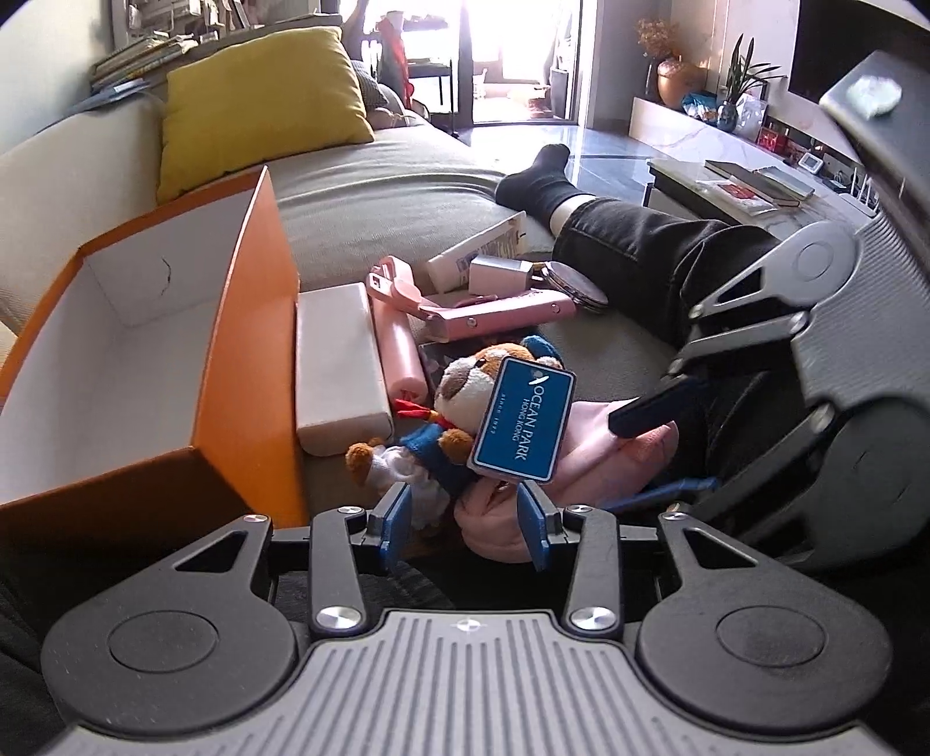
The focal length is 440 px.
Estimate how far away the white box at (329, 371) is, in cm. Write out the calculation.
Physical span ≈ 5.7 cm
Edges: (295, 378), (380, 361)
Span in the image = √((380 - 295)² + (378 - 361)²) = 87 px
Distance = focal length · physical span / span in the image = 440 · 5.7 / 87 = 28.8 cm
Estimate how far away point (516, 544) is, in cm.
20.0
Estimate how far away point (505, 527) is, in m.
0.200
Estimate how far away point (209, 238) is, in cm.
31.1
